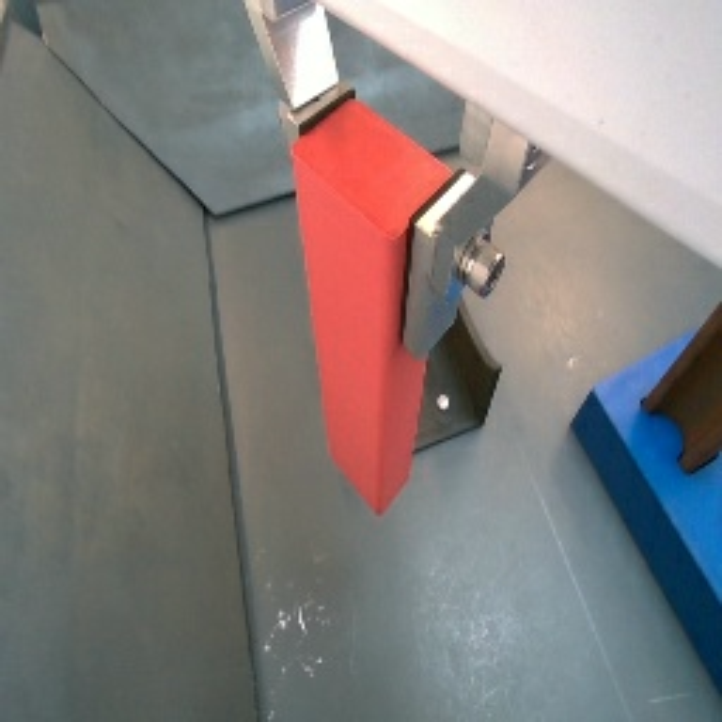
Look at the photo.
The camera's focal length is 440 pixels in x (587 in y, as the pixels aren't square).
### How far apart are the point at (77, 314) and the point at (131, 229) in real space, point to point?
a) 184 mm
b) 106 mm
c) 319 mm
b)

### So how far away from us is the point at (452, 435) in this picture?
a) 681 mm
b) 1197 mm
c) 387 mm
d) 2106 mm
c)

### How far back from the lens is the point at (179, 700)?
a) 1844 mm
b) 277 mm
c) 521 mm
d) 980 mm
b)

